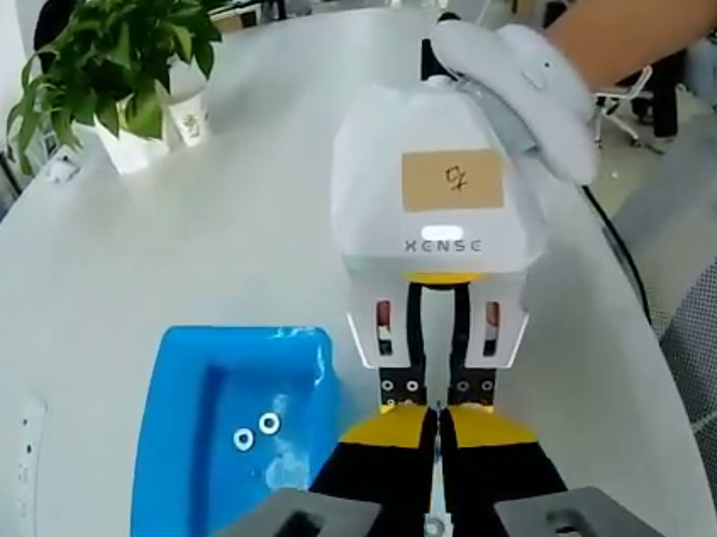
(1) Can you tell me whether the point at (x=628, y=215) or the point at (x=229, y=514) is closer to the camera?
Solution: The point at (x=229, y=514)
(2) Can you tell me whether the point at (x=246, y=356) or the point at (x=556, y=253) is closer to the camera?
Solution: The point at (x=246, y=356)
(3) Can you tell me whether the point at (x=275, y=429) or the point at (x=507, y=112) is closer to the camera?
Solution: The point at (x=507, y=112)
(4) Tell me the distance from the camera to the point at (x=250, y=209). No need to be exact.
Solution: 38 centimeters
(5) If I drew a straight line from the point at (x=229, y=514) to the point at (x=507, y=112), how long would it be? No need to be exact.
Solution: 26 centimeters
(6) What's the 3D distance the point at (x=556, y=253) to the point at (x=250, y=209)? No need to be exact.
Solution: 32 centimeters
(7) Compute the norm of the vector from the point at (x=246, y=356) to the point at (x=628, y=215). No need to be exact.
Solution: 35 centimeters
